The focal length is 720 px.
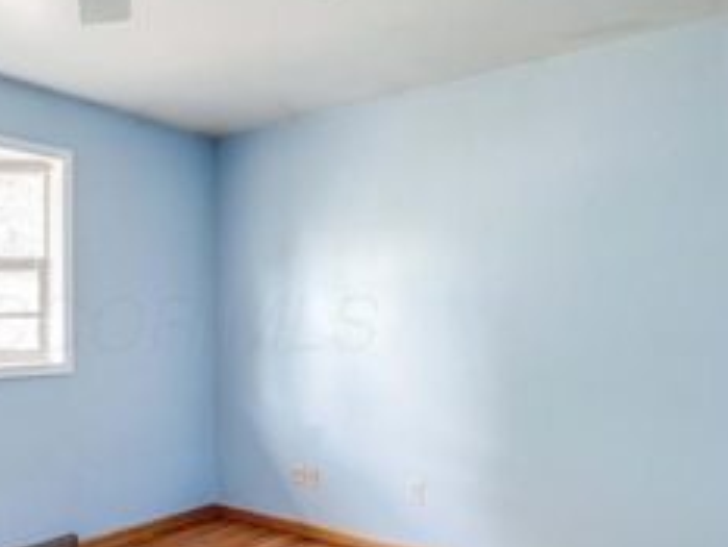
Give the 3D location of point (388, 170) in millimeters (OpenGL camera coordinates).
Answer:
(54, 533, -4032)

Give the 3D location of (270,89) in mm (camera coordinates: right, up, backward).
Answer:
(-544, 942, -3773)

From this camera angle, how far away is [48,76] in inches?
130

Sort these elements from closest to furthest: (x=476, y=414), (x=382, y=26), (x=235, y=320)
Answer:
1. (x=382, y=26)
2. (x=476, y=414)
3. (x=235, y=320)

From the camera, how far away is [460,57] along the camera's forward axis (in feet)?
11.8

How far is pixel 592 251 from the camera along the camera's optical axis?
139 inches

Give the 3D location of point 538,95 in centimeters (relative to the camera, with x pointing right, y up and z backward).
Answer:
(71, 80, -369)

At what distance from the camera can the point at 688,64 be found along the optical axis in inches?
134

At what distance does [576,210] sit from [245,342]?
1986 mm

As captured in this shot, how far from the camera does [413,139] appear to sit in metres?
3.97

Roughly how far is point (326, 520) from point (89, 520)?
4.42ft

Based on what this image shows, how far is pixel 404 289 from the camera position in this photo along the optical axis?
394 centimetres

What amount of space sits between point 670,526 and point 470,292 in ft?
4.21

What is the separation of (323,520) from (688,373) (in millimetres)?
1960

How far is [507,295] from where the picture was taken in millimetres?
3687

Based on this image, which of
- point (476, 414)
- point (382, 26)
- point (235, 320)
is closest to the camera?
point (382, 26)

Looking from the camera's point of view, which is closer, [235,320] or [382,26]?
[382,26]

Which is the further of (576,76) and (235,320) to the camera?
(235,320)

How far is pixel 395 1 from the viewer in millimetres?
2884

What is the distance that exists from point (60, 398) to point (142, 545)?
3.22ft

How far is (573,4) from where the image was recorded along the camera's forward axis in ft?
10.1

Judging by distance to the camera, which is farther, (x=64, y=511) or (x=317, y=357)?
(x=317, y=357)

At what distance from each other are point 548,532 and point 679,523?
0.52 m
